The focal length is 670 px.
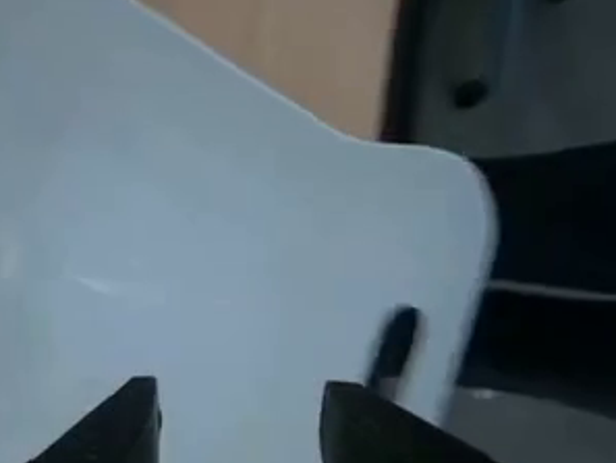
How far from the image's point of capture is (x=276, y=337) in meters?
0.27

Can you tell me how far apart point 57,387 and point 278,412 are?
94 mm

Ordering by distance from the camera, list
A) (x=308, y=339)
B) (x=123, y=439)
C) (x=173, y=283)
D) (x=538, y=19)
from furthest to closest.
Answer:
(x=538, y=19) > (x=308, y=339) > (x=173, y=283) > (x=123, y=439)

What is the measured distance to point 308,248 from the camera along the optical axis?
0.938 ft

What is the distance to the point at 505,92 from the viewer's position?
169.7 cm

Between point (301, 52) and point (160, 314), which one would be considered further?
point (301, 52)

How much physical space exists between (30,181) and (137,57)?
62mm

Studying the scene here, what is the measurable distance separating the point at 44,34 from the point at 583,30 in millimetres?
1869

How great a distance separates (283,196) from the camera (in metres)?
0.28

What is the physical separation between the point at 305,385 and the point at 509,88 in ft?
5.08

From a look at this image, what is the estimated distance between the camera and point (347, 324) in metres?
0.30

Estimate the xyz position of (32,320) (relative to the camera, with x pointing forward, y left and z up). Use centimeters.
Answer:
(21.5, 9.3, -3.0)

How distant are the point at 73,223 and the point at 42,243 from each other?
0.044 feet

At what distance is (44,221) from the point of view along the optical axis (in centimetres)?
22.0

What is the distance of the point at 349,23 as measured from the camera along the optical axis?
30.5cm

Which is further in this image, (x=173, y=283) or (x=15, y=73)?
(x=173, y=283)

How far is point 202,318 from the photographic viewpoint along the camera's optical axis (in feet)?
0.83

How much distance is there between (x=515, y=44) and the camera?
67.79 inches

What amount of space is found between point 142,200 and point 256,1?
0.312ft

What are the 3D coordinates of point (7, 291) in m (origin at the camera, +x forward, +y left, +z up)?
(0.210, 0.100, -0.020)

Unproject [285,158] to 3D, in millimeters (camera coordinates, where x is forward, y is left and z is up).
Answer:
(281, 11, 29)

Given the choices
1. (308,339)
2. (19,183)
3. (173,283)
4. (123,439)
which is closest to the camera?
(123,439)

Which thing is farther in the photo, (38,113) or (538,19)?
(538,19)
